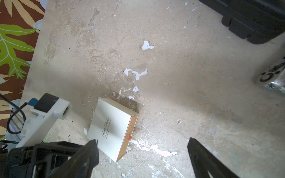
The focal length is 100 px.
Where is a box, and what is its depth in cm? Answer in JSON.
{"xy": [111, 128], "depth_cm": 20.9}
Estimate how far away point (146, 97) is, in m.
0.223
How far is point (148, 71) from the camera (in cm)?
22.7
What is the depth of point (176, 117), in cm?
19.4
